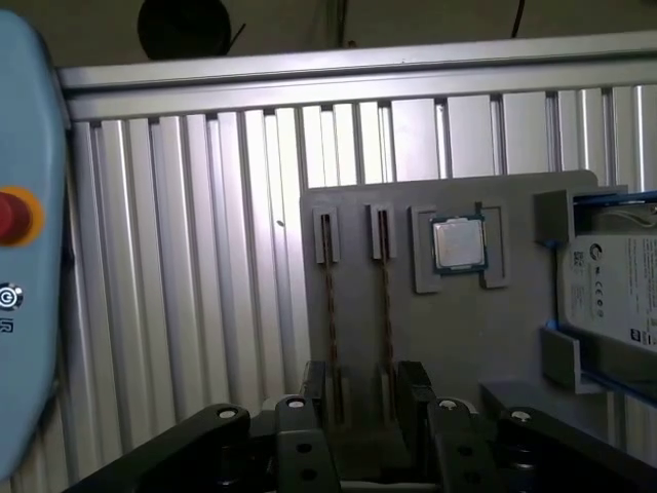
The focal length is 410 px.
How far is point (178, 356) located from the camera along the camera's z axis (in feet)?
0.933

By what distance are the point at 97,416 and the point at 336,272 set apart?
198mm

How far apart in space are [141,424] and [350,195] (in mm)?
218

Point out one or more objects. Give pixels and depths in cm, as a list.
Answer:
- hard drive [616,287]: 22.1 cm
- grey holder tray [472,340]: 28.1 cm
- ribbed metal table [205,258]: 28.2 cm
- square silver CPU chip [458,244]: 26.7 cm

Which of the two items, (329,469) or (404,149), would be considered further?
(404,149)

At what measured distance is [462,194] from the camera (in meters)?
0.276

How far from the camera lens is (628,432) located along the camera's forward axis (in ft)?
0.967

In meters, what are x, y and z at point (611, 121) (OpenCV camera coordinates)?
(0.201, -0.092, 0.286)

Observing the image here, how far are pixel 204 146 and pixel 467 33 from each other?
1048mm

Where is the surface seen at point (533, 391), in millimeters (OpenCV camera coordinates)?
(137, 95, 271)

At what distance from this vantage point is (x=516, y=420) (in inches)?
4.15

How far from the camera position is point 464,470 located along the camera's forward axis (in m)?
0.079

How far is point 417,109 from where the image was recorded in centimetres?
28.1

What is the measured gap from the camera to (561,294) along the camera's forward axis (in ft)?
0.885

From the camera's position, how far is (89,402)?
0.931 feet

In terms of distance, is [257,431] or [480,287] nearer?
[257,431]

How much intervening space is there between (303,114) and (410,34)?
3.149ft

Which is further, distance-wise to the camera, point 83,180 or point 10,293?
point 83,180
